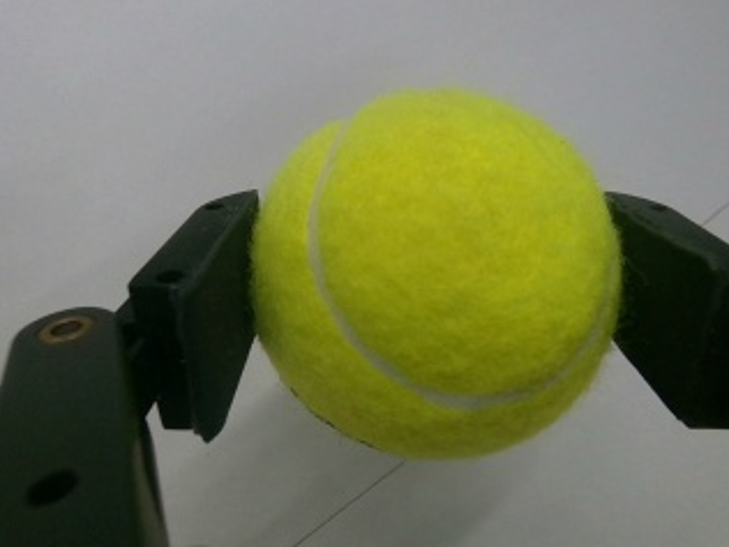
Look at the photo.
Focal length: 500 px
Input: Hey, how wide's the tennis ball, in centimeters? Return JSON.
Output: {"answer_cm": 6.5}
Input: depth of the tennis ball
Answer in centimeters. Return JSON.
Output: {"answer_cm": 7.5}
